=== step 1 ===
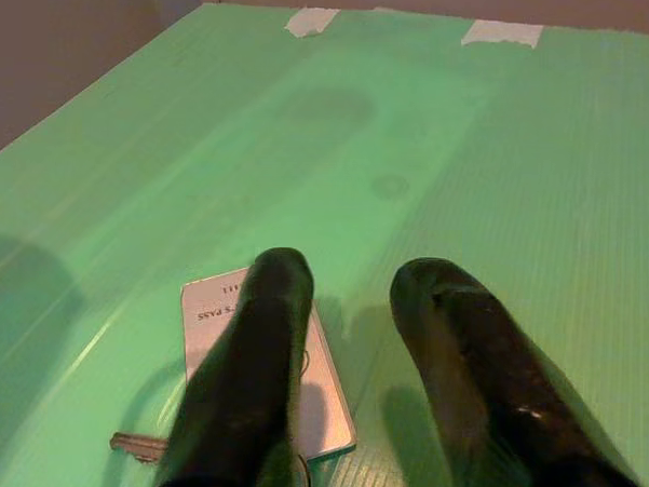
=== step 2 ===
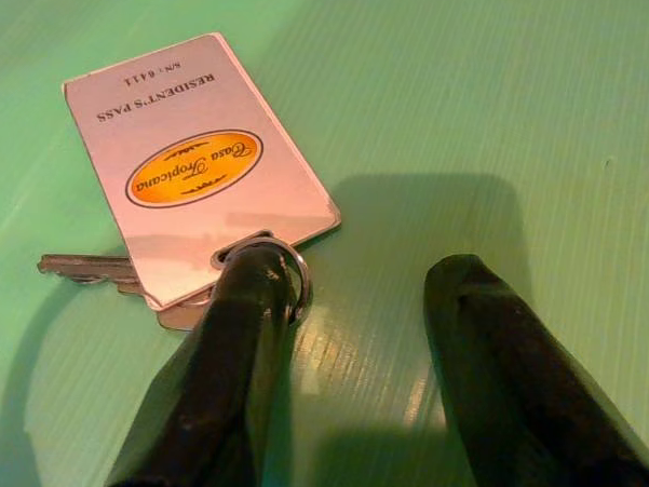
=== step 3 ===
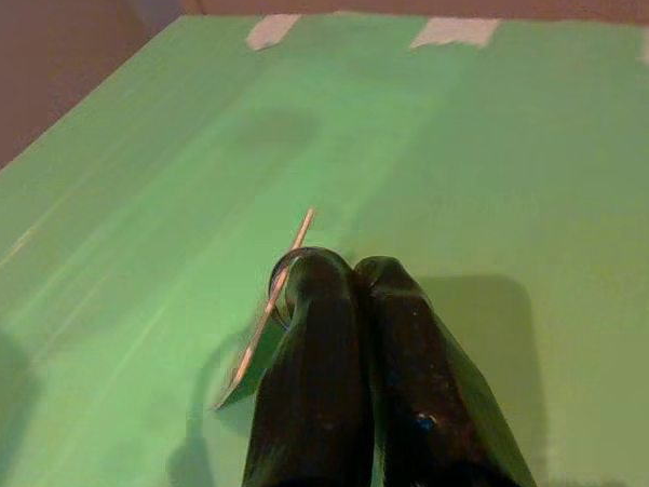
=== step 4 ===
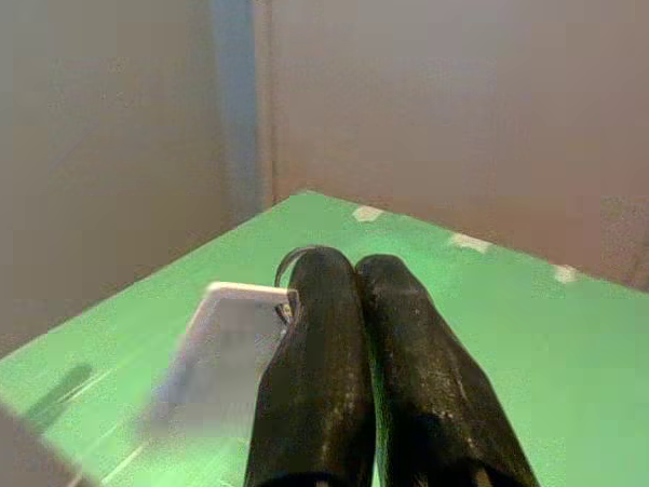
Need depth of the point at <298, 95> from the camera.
88.5 cm
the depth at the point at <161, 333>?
36.4 cm
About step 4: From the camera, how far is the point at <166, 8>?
76.1 cm
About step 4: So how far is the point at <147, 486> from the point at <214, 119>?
80.2 cm
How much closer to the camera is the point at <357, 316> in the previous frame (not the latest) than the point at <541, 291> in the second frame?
2.9 cm
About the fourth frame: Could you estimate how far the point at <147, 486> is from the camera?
25.8 cm
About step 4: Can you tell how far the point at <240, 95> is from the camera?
92.0 cm
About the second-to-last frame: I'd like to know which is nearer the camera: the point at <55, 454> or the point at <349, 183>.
the point at <55, 454>
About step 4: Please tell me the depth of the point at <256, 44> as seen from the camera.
86.3 cm
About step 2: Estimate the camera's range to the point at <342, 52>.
14.0 cm
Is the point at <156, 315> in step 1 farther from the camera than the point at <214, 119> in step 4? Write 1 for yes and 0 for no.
0
